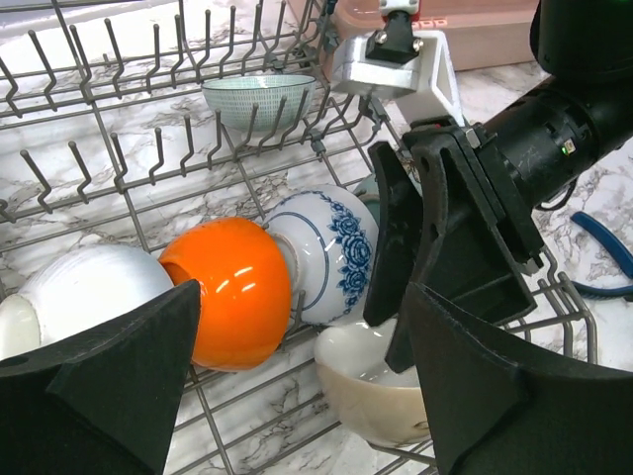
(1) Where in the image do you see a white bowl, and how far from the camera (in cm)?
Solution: (84,287), 21.8 centimeters
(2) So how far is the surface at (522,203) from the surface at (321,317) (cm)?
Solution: ~16.0 centimeters
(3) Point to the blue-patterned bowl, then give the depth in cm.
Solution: (321,252), 27.5 centimeters
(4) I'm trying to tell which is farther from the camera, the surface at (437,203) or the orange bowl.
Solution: The more distant is the orange bowl.
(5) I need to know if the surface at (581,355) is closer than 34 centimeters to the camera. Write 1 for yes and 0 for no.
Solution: 0
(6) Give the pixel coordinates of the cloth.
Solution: I can't find the cloth in this picture.
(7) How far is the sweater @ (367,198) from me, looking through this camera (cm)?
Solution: This photo doesn't show any sweater.
